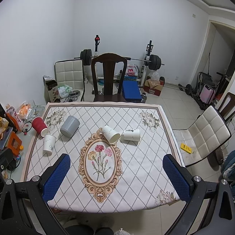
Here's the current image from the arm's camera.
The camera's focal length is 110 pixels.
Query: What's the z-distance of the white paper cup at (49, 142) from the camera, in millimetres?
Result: Approximately 492mm
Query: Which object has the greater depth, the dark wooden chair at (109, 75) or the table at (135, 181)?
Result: The dark wooden chair
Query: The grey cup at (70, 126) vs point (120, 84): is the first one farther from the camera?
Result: No
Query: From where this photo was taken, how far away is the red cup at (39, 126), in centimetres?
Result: Approximately 53.9cm
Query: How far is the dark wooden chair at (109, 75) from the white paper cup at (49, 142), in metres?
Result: Approximately 1.044m
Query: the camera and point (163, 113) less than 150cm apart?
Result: Yes
